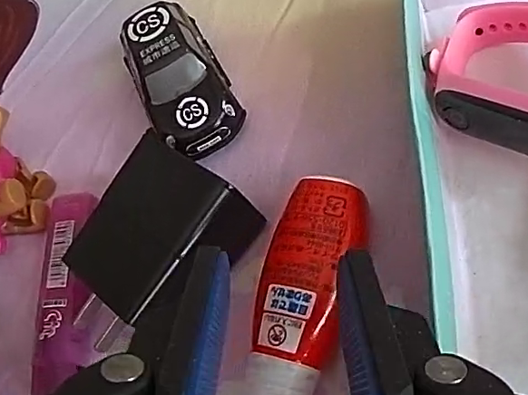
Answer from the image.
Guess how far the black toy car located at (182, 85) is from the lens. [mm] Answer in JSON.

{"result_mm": 193}

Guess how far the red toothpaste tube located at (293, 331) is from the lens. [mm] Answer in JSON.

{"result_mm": 134}

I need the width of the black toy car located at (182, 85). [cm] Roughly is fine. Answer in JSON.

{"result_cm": 3}

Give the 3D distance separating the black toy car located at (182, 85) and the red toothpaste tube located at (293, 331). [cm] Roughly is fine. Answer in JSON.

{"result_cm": 10}

